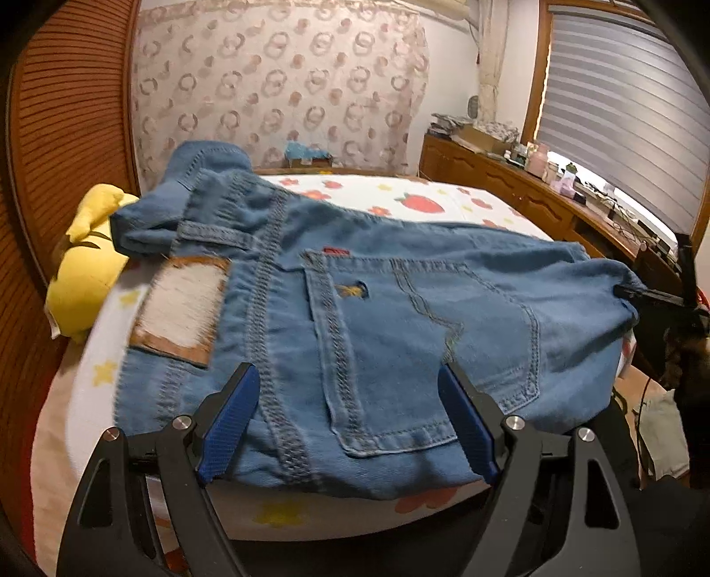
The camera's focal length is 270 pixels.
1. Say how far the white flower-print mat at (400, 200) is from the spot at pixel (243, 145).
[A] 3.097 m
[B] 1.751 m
[B]
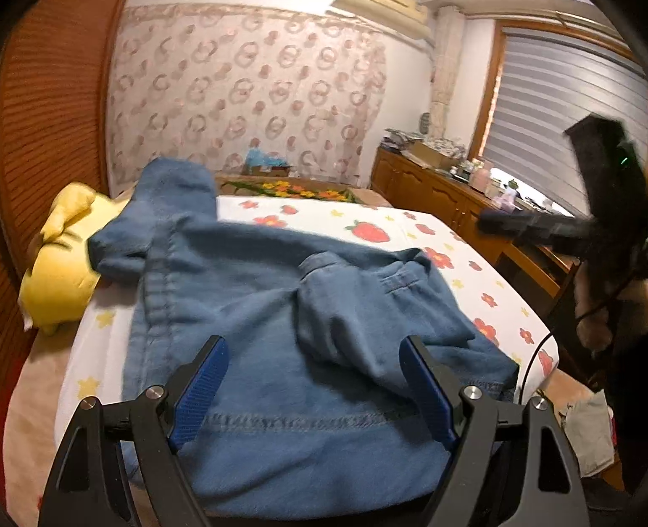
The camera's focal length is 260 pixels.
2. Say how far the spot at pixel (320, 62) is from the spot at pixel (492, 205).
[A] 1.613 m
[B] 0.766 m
[A]
